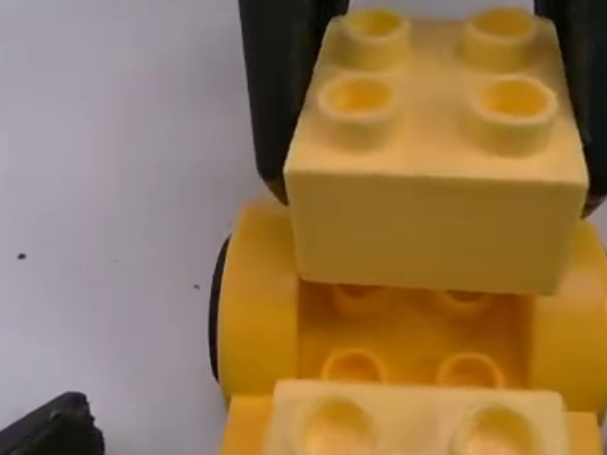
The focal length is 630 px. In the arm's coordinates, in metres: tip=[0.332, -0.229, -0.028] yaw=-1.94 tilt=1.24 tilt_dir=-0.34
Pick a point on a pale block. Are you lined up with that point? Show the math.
Pale block: pixel (436, 238)
Where the gripper would land if it went straight down: (355, 430)
Error right in the picture ≈ 0.013 m
Error up in the picture ≈ 0.006 m
Picture right, in the arm's axes = (cos(yaw), sin(yaw)) = (cos(-1.94), sin(-1.94)) = (-0.361, -0.933)
Picture up, in the arm's axes = (-sin(yaw), cos(yaw)) = (0.933, -0.361)
Move = error right × picture right + error up × picture up = 0.013 × (-0.361, -0.933) + 0.006 × (0.933, -0.361) = (0.001, -0.014) m
New position = tip + move = (0.332, -0.229) + (0.001, -0.014) = (0.333, -0.243) m
Distance to move = √(0.001² + (-0.014)²) = 0.014 m
Lined up (within 0.02 m)? 0.014 < 0.02, so yes
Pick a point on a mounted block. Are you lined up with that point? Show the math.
Mounted block: pixel (411, 454)
Where the gripper would land if it went straight down: (355, 430)
Error right in the picture ≈ 0.008 m
Error up in the picture ≈ -0.015 m
Picture right, in the arm's axes = (cos(yaw), sin(yaw)) = (cos(-1.94), sin(-1.94)) = (-0.361, -0.933)
Picture up, in the arm's axes = (-sin(yaw), cos(yaw)) = (0.933, -0.361)
Move = error right × picture right + error up × picture up = 0.008 × (-0.361, -0.933) + (-0.015) × (0.933, -0.361) = (-0.017, -0.002) m
New position = tip + move = (0.332, -0.229) + (-0.017, -0.002) = (0.315, -0.231) m
Distance to move = √((-0.017)² + (-0.002)²) = 0.017 m
Lined up (within 0.02 m)? 0.017 < 0.02, so yes
